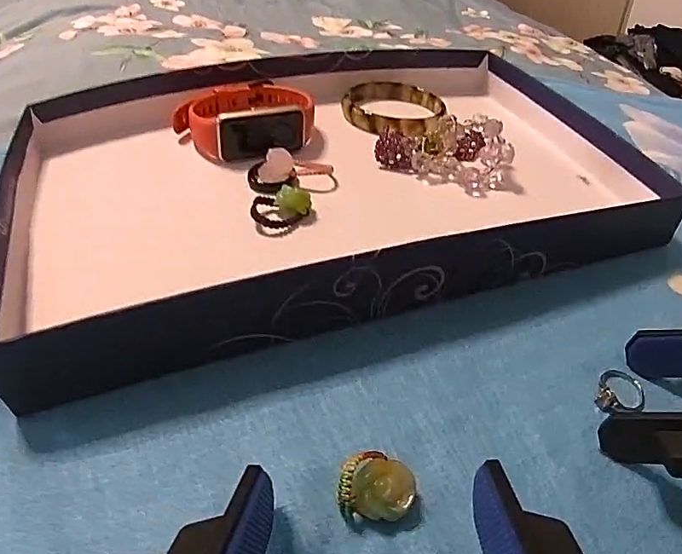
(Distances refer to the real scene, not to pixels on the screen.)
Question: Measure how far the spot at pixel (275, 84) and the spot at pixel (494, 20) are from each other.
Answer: 82.1cm

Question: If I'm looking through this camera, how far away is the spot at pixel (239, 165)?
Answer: 25.0cm

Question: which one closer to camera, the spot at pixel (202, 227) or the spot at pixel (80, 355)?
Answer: the spot at pixel (80, 355)

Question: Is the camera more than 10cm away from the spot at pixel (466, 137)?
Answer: yes

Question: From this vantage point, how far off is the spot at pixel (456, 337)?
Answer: 17.6cm

